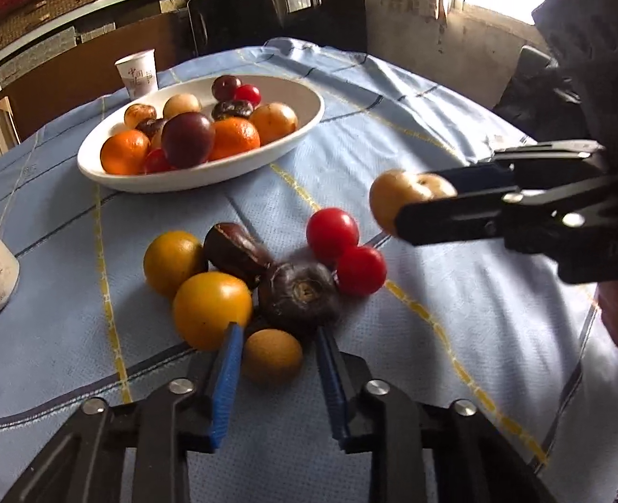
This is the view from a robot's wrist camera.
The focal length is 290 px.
1. Relative to the camera, is point (100, 438) nearer than point (369, 323)?
yes
2. Relative to the camera, is point (458, 41) nearer than point (459, 386)?
no
3. Relative to the camera, is point (340, 311) nearer than point (365, 33)?
yes
4. Let me check the distance from point (459, 386) to point (369, 323). Use a full sentence.
The direct distance between point (459, 386) and point (369, 323) works out to 6.0 cm.
5. How far away from the viewer does point (146, 132) sit? Use a full sentence.
Measured from the camera, point (146, 132) is 24.9 cm away.
